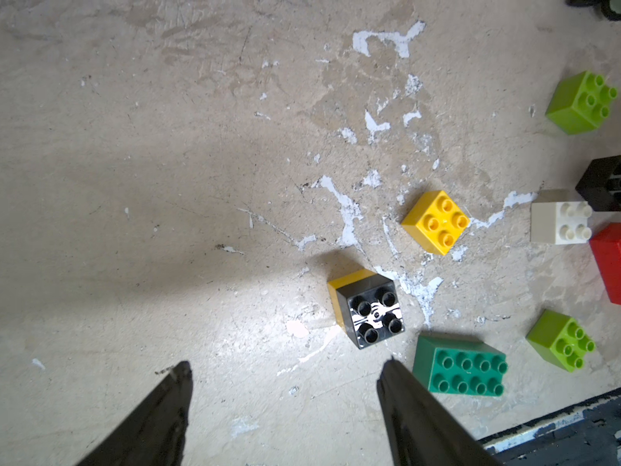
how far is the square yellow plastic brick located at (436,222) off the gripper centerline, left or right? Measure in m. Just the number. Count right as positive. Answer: 0.101
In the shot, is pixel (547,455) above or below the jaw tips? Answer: below
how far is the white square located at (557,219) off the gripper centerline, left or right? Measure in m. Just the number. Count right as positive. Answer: 0.212
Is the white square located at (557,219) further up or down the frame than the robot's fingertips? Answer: up
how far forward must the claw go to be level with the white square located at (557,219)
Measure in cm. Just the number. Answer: 12.6
